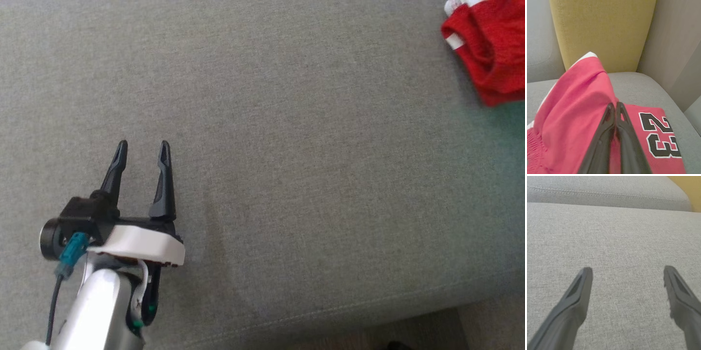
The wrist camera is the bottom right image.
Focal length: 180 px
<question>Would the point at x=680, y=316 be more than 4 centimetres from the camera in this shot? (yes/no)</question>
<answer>yes</answer>
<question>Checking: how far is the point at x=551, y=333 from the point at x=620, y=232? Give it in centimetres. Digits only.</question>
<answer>20.3</answer>
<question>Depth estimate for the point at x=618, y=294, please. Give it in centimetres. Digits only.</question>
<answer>17.1</answer>
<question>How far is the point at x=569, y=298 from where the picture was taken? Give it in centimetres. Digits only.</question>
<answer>8.2</answer>
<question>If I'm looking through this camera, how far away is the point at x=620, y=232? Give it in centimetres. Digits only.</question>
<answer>25.5</answer>
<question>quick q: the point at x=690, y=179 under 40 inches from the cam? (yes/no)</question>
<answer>yes</answer>
